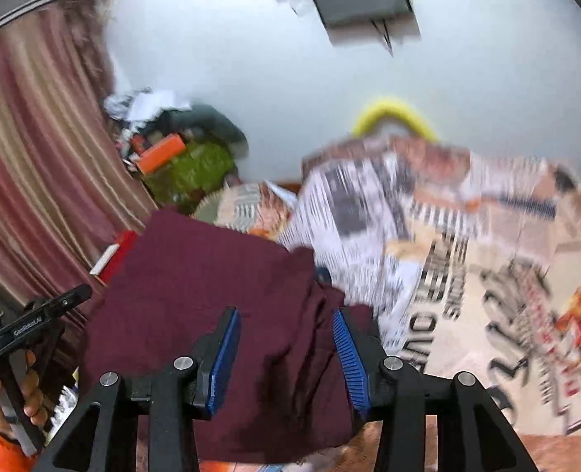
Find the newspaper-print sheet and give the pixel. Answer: (x=477, y=267)
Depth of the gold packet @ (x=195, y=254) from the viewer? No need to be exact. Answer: I can't spot any gold packet.
